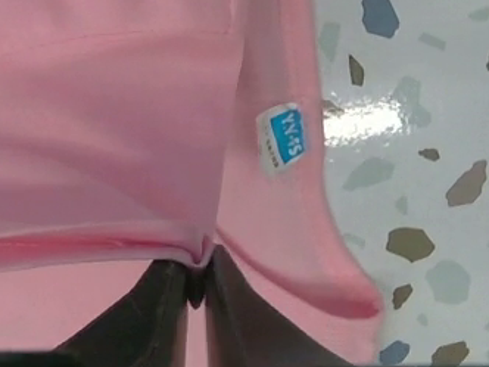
Centering the tool tip on the light pink t-shirt seen at (12, 15) calls for a sideways translation of 7 cm to the left.
Looking down the gripper's axis, the fingertips are behind the light pink t-shirt seen at (12, 15) by 10 cm.
